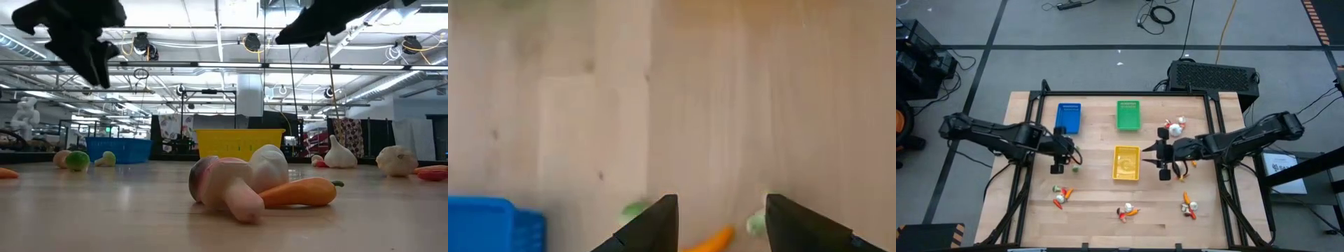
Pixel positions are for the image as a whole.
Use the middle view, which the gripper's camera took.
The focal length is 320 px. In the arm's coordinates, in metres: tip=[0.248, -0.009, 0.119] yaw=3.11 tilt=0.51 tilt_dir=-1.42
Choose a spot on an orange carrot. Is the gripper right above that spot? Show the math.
Orange carrot: at (706, 250)
Spot straight below the gripper: (727, 210)
Error right in the picture ≈ -0.014 m
Error up in the picture ≈ -0.027 m
Picture right, in the arm's axes = (cos(yaw), sin(yaw)) = (cos(3.11), sin(3.11)) = (-1.000, 0.032)
Picture up, in the arm's axes = (-sin(yaw), cos(yaw)) = (-0.032, -1.000)
Move = error right * picture right + error up * picture up = -0.014 * (-1.000, 0.032) + (-0.027) * (-0.032, -1.000) = (0.015, 0.027) m
Goal = tip + move = (0.248, -0.009) + (0.015, 0.027) = (0.263, 0.018) m
Distance to move = sqrt(0.015^2 + 0.027^2) = 0.031 m
Lined up (within 0.02 m)? 0.031 >= 0.02, so no
